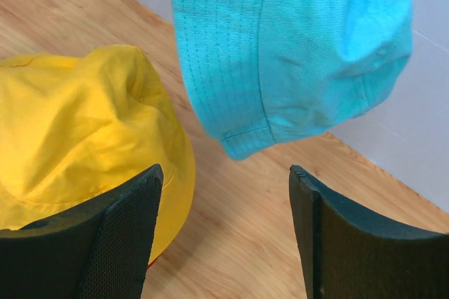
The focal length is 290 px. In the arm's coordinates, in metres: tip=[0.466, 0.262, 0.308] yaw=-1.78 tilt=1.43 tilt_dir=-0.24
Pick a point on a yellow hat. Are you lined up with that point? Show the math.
Yellow hat: at (68, 124)
Spot straight below the gripper: (188, 261)
Error right in the picture ≈ -0.094 m
Error up in the picture ≈ 0.037 m
Picture right, in the arm's axes = (cos(yaw), sin(yaw)) = (cos(-1.78), sin(-1.78)) = (-0.208, -0.978)
Picture up, in the arm's axes = (-sin(yaw), cos(yaw)) = (0.978, -0.208)
Move = error right × picture right + error up × picture up = -0.094 × (-0.208, -0.978) + 0.037 × (0.978, -0.208) = (0.056, 0.084) m
New position = tip + move = (0.466, 0.262) + (0.056, 0.084) = (0.522, 0.346) m
Length of the move = √(0.056² + 0.084²) = 0.101 m
Lined up (within 0.02 m)? 0.101 ≥ 0.02, so no
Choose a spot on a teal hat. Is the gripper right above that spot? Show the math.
Teal hat: at (295, 41)
Spot straight below the gripper: (188, 261)
Error right in the picture ≈ 0.033 m
Error up in the picture ≈ 0.070 m
Picture right, in the arm's axes = (cos(yaw), sin(yaw)) = (cos(-1.78), sin(-1.78)) = (-0.208, -0.978)
Picture up, in the arm's axes = (-sin(yaw), cos(yaw)) = (0.978, -0.208)
Move = error right × picture right + error up × picture up = 0.033 × (-0.208, -0.978) + 0.070 × (0.978, -0.208) = (0.062, -0.047) m
New position = tip + move = (0.466, 0.262) + (0.062, -0.047) = (0.528, 0.215) m
Length of the move = √(0.062² + (-0.047)²) = 0.078 m
Lined up (within 0.02 m)? 0.078 ≥ 0.02, so no
